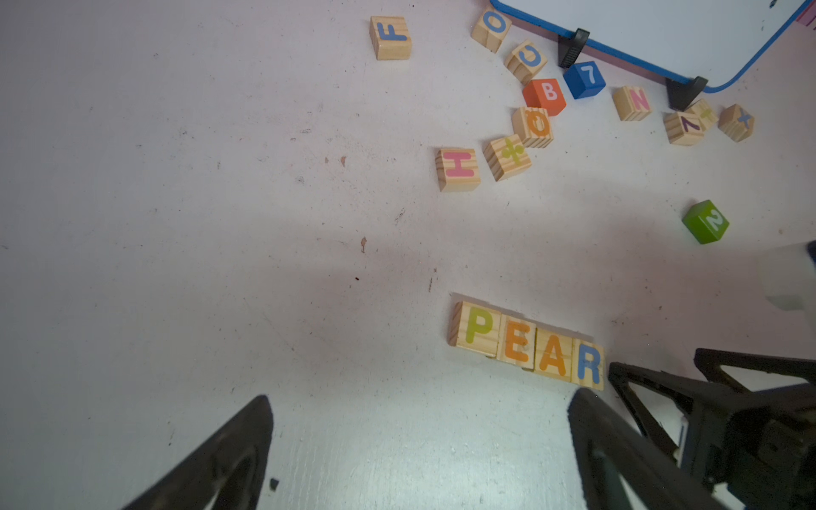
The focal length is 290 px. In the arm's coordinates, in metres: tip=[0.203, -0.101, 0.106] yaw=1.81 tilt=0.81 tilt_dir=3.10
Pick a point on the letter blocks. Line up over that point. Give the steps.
Letter blocks: at (525, 341)
Where the gripper would land: (368, 380)
Gap right in the picture ≈ 0.108 m
Gap up in the picture ≈ 0.021 m
Picture right, in the arm's axes = (cos(yaw), sin(yaw)) = (cos(1.81), sin(1.81)) = (-0.237, 0.972)
Picture up, in the arm's axes = (-sin(yaw), cos(yaw)) = (-0.972, -0.237)
Move = gap right * picture right + gap up * picture up = 0.108 * (-0.237, 0.972) + 0.021 * (-0.972, -0.237) = (-0.046, 0.100) m
Target = tip + move = (0.203, -0.101) + (-0.046, 0.100) = (0.157, -0.001) m
Distance to move = sqrt((-0.046)^2 + 0.100^2) = 0.110 m
Lined up before moving (within 0.02 m)? 0.110 >= 0.02, so no
